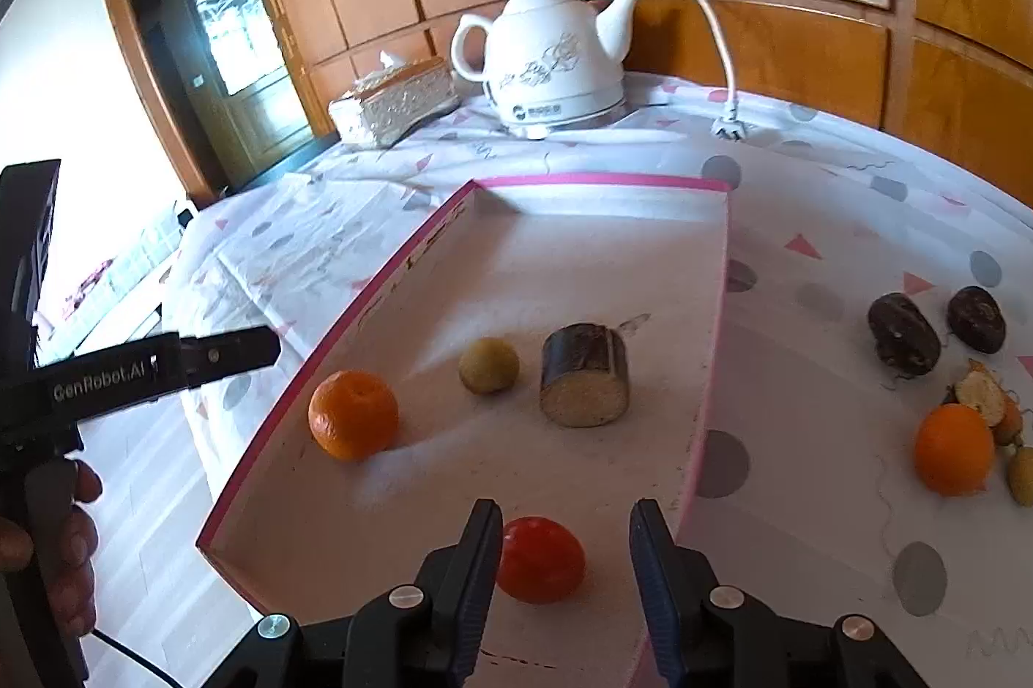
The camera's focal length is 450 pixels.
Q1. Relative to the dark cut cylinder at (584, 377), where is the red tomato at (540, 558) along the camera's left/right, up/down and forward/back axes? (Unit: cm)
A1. Left 1.5 cm / down 5.7 cm / back 3.0 cm

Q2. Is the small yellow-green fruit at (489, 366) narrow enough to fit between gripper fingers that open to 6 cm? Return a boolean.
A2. True

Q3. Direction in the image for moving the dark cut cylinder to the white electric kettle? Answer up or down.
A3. Up

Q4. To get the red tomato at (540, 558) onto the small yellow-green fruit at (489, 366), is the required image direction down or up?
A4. Up

